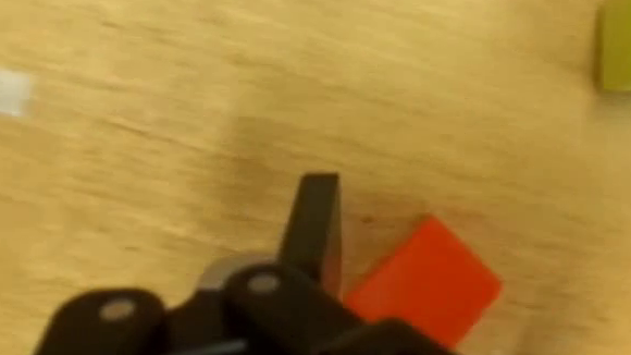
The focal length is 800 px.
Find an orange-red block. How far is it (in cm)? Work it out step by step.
Pixel: (436, 282)
Edges: (387, 256), (466, 335)
Size in the image = √((466 − 387)² + (335 − 256)²) = 112 px
Actual size ≈ 3.4 cm
Distance from the camera = focal length × actual size / size in the image = 800 × 3.4 / 112 = 24.3 cm
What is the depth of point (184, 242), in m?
0.240
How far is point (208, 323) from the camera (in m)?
0.112
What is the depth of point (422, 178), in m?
0.251
